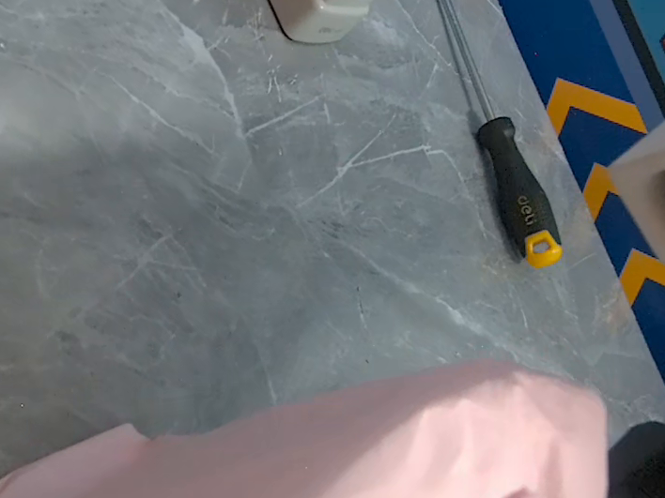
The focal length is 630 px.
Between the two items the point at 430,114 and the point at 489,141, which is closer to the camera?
the point at 430,114

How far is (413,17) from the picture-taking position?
44.0cm

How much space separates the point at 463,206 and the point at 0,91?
0.28 meters

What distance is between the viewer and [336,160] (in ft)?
1.07

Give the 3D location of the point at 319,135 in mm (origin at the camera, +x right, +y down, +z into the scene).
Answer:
(-9, -54, 322)

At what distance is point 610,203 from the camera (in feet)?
2.05

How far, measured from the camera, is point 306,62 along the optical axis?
0.33 meters

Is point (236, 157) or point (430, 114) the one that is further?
point (430, 114)

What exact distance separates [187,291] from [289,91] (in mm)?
125

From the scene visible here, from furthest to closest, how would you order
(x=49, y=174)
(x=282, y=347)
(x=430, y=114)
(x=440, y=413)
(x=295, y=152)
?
(x=430, y=114) → (x=295, y=152) → (x=282, y=347) → (x=49, y=174) → (x=440, y=413)

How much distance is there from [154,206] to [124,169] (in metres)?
0.02

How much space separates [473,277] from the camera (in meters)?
0.39

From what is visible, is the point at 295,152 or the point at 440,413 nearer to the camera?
the point at 440,413

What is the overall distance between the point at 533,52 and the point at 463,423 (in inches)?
23.19

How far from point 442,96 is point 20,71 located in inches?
11.57

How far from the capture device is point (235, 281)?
0.827 feet

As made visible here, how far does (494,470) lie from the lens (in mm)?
102

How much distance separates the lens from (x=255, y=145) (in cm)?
28.4

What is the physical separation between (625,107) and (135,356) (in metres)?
0.53

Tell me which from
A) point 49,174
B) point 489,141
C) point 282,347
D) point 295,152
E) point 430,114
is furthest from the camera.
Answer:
point 489,141

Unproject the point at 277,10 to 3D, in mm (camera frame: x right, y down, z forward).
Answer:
(-30, -114, 323)

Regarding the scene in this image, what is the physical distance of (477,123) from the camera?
1.520ft

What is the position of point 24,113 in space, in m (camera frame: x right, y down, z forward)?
(-0.105, -0.043, 0.204)
